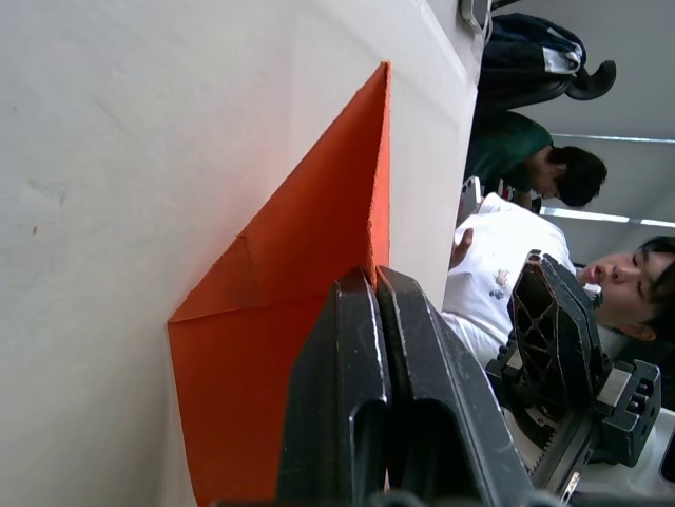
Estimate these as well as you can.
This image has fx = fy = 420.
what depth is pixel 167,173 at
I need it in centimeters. Approx. 9.3 centimeters
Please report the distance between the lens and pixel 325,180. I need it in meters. Approx. 0.102 meters
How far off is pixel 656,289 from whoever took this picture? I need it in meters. Approx. 0.937 meters
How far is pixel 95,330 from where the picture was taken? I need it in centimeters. Approx. 8.3 centimeters
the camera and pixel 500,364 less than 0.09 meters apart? No
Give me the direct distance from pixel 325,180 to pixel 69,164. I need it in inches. Approx. 2.1 inches
